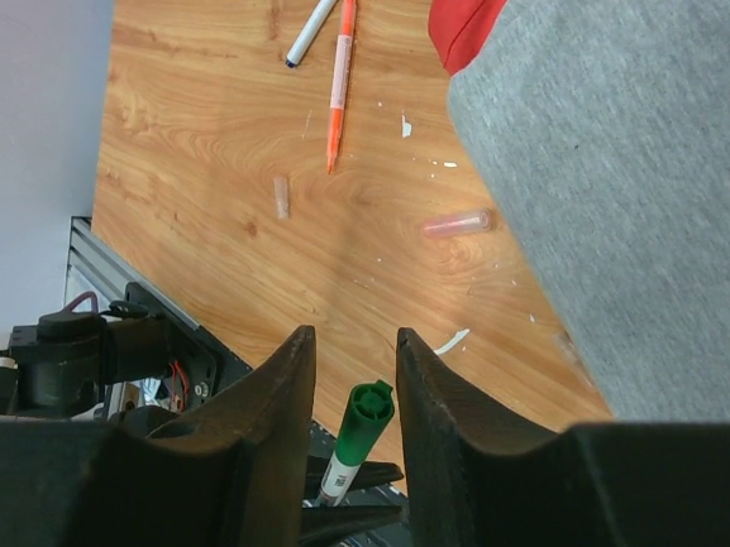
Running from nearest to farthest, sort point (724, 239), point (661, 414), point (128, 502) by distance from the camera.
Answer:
point (128, 502)
point (724, 239)
point (661, 414)

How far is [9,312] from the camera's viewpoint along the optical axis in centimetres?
68.2

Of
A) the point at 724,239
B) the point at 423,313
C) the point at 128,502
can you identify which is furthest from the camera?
the point at 423,313

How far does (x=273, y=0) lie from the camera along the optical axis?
0.39m

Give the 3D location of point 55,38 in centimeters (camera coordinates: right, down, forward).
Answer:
(-38.3, -29.1, 59.7)

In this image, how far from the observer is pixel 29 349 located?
1.271 feet

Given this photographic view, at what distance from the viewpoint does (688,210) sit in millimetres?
183

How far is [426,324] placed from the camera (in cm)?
30.7

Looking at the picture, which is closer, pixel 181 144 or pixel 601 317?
pixel 601 317

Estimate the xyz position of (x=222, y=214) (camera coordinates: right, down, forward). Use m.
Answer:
(-0.131, -0.054, 0.450)

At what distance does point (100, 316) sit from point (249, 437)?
443mm

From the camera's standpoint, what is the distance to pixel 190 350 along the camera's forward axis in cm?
48.3

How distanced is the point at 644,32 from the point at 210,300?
39.8 centimetres

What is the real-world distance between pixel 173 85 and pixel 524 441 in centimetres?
52.7

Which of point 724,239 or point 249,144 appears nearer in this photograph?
point 724,239

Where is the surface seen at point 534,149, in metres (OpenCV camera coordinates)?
(0.077, -0.056, 0.223)

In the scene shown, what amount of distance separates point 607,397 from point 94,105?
703mm

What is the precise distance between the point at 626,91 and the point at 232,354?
0.37 metres

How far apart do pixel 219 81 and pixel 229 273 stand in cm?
17.5

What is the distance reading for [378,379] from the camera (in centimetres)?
33.4

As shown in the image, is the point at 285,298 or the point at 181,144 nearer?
the point at 285,298

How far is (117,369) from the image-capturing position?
45.2cm

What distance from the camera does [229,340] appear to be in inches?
17.76
